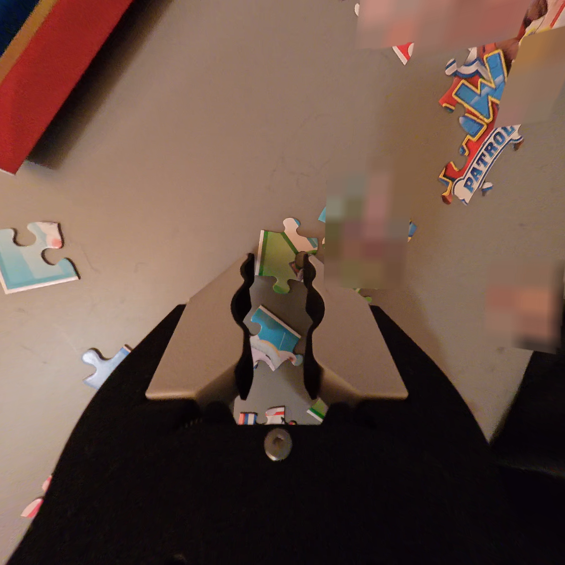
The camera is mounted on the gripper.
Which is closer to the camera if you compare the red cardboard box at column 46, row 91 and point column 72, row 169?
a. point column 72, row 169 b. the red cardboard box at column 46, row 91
b.
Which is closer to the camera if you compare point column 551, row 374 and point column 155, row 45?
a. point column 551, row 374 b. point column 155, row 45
b.
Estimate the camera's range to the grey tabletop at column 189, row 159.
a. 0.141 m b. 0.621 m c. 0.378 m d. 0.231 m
a.
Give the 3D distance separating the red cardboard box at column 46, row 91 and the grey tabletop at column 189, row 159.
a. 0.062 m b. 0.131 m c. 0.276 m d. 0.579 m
a.
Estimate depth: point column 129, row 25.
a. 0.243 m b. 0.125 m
b.
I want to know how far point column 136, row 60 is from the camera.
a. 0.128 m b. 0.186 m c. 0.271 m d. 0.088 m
a.
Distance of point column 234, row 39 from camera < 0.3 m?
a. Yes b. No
a.
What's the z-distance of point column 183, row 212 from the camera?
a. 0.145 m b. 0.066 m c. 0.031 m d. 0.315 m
a.
